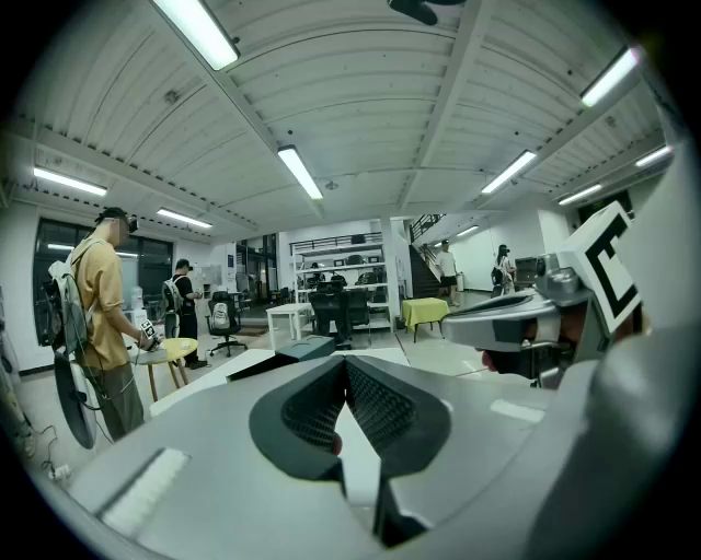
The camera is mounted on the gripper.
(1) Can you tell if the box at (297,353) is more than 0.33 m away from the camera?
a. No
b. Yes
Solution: b
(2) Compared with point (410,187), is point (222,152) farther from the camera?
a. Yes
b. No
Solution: b
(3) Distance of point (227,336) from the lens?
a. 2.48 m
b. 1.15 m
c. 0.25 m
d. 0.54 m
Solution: a
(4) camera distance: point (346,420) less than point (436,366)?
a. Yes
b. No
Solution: a
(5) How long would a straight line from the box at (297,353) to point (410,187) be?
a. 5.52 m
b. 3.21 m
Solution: b
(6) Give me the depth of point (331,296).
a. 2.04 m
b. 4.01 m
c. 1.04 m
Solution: a
